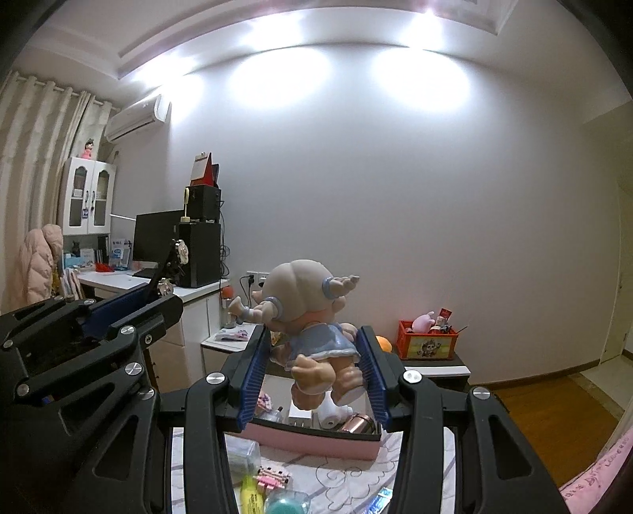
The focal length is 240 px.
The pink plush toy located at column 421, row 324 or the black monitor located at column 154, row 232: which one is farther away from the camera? The black monitor.
